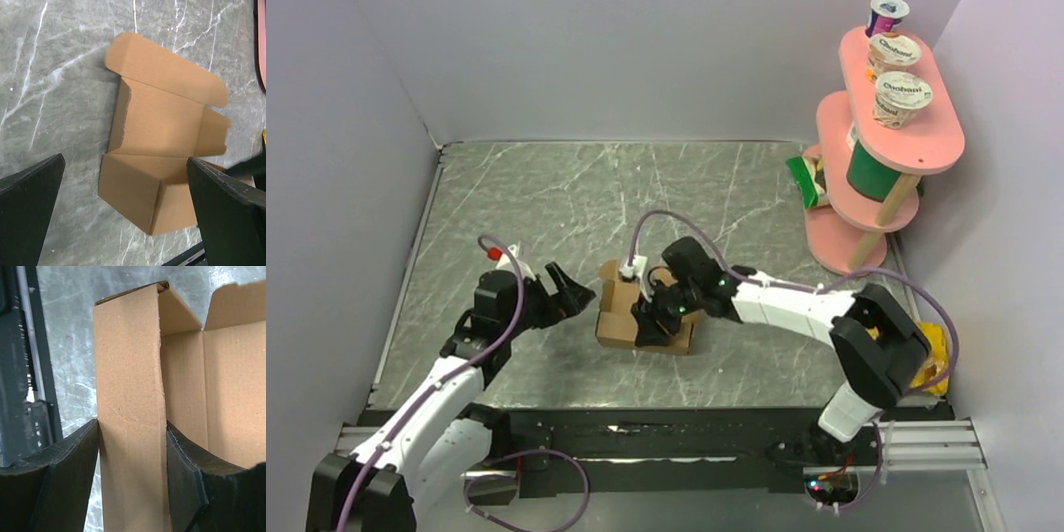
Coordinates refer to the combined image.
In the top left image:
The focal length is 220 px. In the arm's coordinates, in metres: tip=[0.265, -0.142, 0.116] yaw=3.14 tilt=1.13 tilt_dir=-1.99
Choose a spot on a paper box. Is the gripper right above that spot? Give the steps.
Paper box: pixel (161, 127)
Where the gripper would land: (63, 157)
Error right in the image ≈ 0.125 m
Error up in the image ≈ 0.040 m
Image right, in the arm's axes = (cos(yaw), sin(yaw)) = (cos(3.14), sin(3.14)) = (-1.000, 0.002)
Image up, in the arm's axes = (-sin(yaw), cos(yaw)) = (-0.002, -1.000)
Move = error right * image right + error up * image up = 0.125 * (-1.000, 0.002) + 0.040 * (-0.002, -1.000) = (-0.125, -0.040) m
Target = tip + move = (0.265, -0.142) + (-0.125, -0.040) = (0.140, -0.182) m
Distance to move = sqrt((-0.125)^2 + (-0.040)^2) = 0.131 m
Lined up (within 0.02 m)? 0.131 >= 0.02, so no
